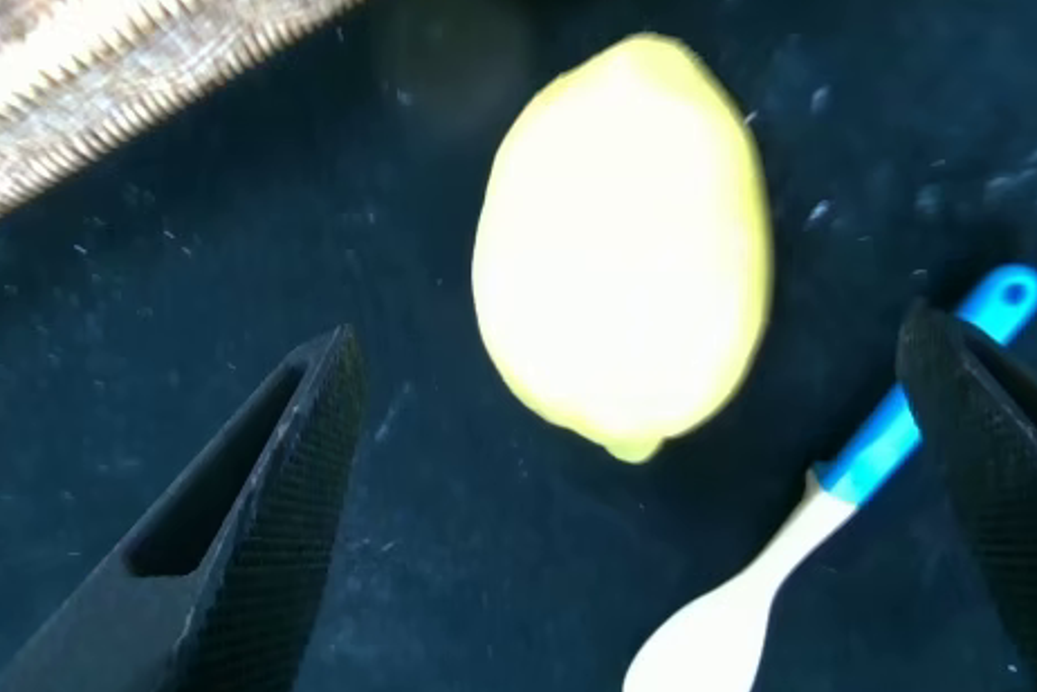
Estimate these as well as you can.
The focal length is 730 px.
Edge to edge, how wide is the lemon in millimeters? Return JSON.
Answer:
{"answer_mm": 65}
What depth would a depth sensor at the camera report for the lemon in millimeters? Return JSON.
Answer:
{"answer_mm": 138}
